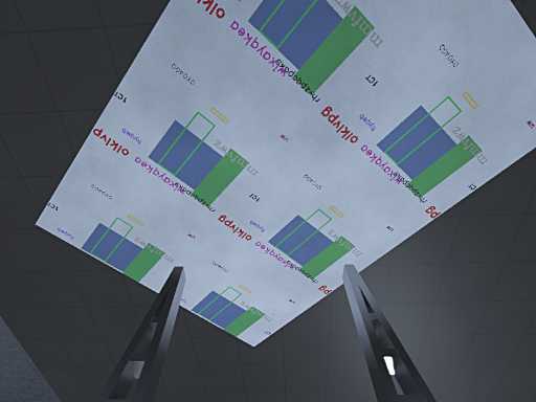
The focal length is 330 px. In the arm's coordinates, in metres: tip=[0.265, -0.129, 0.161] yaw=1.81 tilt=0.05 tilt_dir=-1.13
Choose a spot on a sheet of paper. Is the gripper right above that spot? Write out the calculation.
Sheet of paper: pixel (294, 144)
Where the gripper would land: (270, 170)
Error right in the picture ≈ 0.016 m
Error up in the picture ≈ 0.018 m
Picture right, in the arm's axes = (cos(yaw), sin(yaw)) = (cos(1.81), sin(1.81)) = (-0.237, 0.972)
Picture up, in the arm's axes = (-sin(yaw), cos(yaw)) = (-0.972, -0.237)
Move = error right * picture right + error up * picture up = 0.016 * (-0.237, 0.972) + 0.018 * (-0.972, -0.237) = (-0.021, 0.011) m
New position = tip + move = (0.265, -0.129) + (-0.021, 0.011) = (0.244, -0.118) m
Length of the move = sqrt((-0.021)^2 + 0.011^2) = 0.024 m
Lined up (within 0.02 m)? 0.024 >= 0.02, so no
